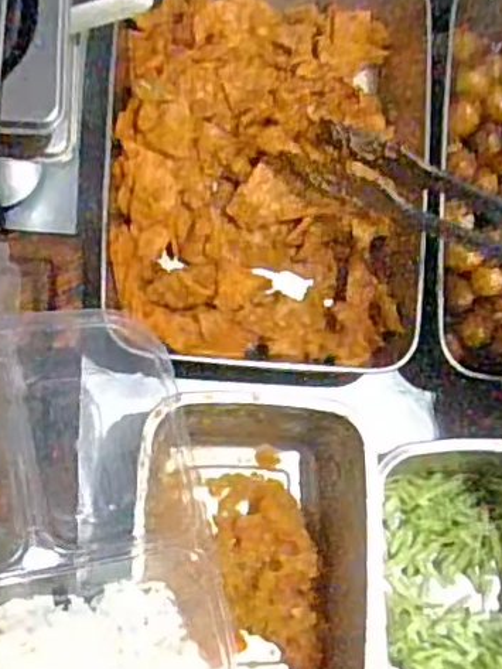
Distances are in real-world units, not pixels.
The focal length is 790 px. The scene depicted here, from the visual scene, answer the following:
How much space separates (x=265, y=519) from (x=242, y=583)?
0.042m

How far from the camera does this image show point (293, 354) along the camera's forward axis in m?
0.511

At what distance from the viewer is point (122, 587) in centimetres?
35.1

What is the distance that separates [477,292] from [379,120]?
0.131m

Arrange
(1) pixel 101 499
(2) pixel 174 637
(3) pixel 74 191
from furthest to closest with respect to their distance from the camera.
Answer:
(3) pixel 74 191, (1) pixel 101 499, (2) pixel 174 637

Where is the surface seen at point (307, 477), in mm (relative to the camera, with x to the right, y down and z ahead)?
(36, 92, 500)

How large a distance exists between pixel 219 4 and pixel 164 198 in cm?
12.6

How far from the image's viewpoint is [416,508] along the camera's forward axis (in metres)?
0.503

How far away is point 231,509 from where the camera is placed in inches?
19.11

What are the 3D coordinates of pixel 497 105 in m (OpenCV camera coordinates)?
(0.158, -0.143, 0.553)

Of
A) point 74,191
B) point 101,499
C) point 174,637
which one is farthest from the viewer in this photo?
point 74,191

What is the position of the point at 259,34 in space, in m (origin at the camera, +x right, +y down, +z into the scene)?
(0.004, -0.187, 0.553)

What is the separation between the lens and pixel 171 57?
0.514 metres

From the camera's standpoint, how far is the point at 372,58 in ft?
1.880

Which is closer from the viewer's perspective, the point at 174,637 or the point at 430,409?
the point at 174,637

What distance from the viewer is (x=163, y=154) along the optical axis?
1.641 feet

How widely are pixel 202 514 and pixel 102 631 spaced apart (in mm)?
158

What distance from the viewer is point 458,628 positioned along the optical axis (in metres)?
0.494

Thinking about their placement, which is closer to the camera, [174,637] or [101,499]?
[174,637]

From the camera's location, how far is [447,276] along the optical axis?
509mm

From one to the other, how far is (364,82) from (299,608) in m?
0.348

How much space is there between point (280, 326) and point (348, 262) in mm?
63
